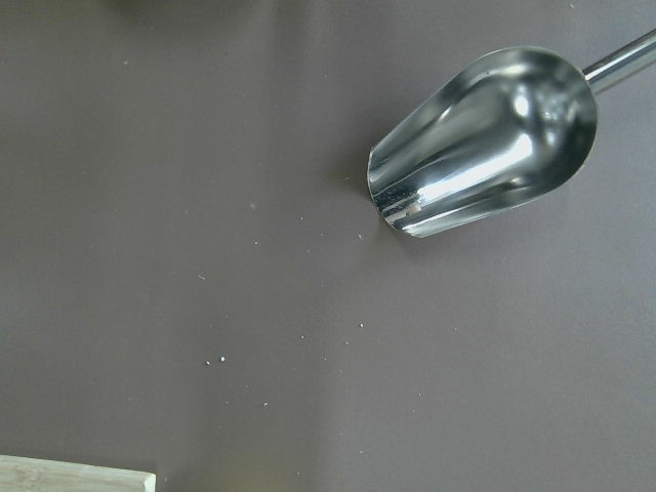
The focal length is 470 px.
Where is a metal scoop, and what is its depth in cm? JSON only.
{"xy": [458, 178], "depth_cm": 29.0}
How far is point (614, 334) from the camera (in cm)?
31.9
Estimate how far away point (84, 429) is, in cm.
34.2
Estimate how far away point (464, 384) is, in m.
0.324
